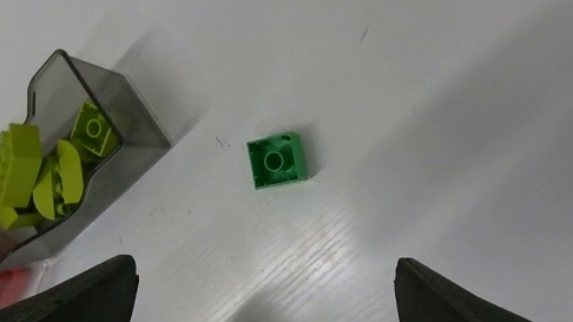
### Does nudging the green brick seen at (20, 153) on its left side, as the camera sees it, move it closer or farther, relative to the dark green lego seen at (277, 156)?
closer

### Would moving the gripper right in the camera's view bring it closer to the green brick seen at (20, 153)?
no

